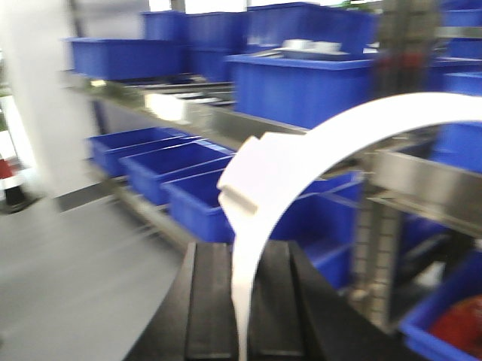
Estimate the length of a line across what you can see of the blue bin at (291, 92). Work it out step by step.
Physical span ~ 35.1 cm
Edges: (235, 90), (372, 95)
Span in the image = sqrt((372 - 235)**2 + (95 - 90)**2) = 137 px
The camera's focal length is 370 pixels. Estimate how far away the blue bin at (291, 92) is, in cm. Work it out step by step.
Depth = focal length * physical span / span in the image = 370 * 35.1 / 137 = 94.8 cm
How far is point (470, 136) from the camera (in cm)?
58.2
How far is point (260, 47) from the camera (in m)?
1.488
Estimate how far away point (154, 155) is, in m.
2.115
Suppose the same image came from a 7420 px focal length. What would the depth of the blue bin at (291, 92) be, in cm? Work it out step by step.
Depth = focal length * physical span / span in the image = 7420 * 35.1 / 137 = 1901.0 cm
